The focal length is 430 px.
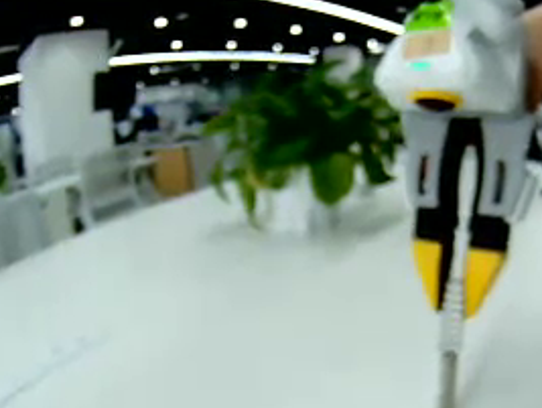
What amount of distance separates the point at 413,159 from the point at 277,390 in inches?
8.58

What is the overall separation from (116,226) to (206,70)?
18.616ft

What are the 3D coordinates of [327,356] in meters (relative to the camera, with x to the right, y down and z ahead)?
(0.050, 0.140, 0.380)

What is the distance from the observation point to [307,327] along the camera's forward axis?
440 millimetres

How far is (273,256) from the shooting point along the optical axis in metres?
0.68

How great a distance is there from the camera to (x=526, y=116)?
213 millimetres

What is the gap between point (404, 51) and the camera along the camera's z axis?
0.20 metres

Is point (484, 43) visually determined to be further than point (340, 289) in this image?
No

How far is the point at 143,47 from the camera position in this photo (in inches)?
228.84

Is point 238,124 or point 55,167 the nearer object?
point 238,124

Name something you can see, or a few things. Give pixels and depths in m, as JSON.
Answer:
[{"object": "plant", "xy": [297, 124], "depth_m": 0.695}]

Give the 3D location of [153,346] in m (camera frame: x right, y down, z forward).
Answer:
(-0.136, 0.145, 0.449)

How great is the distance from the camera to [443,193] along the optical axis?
256 millimetres

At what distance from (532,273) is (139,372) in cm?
51.0

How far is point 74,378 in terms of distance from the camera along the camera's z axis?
40.6cm

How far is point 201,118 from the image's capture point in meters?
6.32

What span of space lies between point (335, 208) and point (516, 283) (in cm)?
38.1
